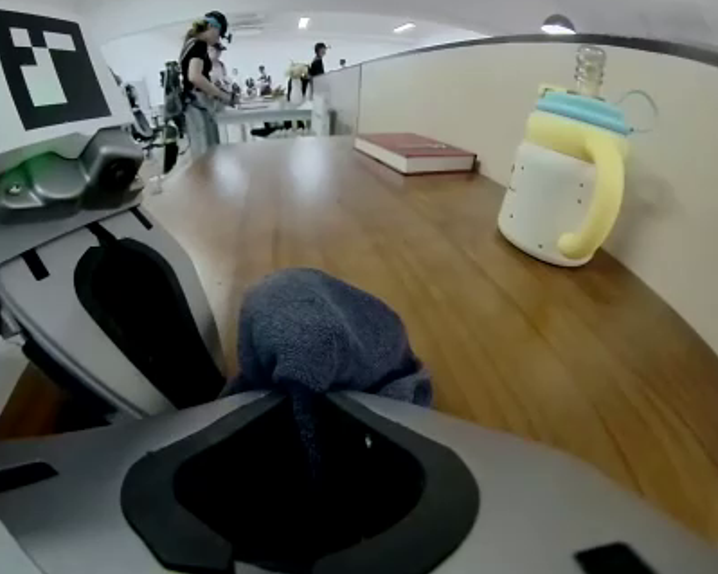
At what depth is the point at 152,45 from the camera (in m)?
2.566

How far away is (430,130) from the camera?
2.126 ft

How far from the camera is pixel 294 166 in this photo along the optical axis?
48.9 centimetres

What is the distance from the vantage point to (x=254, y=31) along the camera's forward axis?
3147 mm

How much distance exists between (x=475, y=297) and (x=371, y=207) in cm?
18.5

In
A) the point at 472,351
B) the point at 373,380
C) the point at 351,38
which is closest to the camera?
the point at 373,380

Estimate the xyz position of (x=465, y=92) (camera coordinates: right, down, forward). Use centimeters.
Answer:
(24.5, -40.7, 49.5)

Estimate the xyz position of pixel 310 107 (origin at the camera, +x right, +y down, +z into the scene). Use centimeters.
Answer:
(-29.4, -122.3, 158.8)

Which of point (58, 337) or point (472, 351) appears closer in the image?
point (58, 337)

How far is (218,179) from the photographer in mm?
423

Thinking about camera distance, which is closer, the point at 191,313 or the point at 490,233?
the point at 191,313

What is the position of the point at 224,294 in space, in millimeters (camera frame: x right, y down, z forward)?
(-107, 7, 199)

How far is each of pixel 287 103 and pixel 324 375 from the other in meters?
2.239

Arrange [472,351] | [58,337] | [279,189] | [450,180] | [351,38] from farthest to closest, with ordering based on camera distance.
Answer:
[351,38], [450,180], [279,189], [472,351], [58,337]

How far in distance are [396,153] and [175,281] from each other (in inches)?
18.39

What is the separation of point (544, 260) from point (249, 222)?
1.082 ft

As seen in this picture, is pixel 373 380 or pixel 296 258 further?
pixel 296 258

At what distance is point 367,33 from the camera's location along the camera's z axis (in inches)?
145.01

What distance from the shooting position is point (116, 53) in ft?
7.720

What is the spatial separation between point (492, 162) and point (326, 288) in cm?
50.1

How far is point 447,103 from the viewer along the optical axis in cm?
56.0

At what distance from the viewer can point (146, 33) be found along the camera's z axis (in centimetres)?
240.1

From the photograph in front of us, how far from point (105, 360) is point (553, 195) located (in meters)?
0.338
